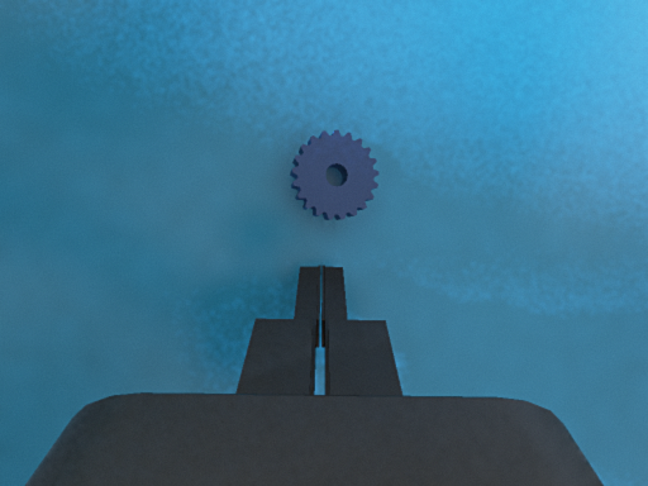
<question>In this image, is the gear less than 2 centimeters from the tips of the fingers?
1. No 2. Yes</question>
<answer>1</answer>
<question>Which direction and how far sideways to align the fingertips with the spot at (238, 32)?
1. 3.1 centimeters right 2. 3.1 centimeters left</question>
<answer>2</answer>
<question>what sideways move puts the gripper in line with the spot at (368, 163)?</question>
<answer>1.8 centimeters right</answer>
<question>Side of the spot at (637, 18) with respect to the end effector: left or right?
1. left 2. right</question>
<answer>2</answer>
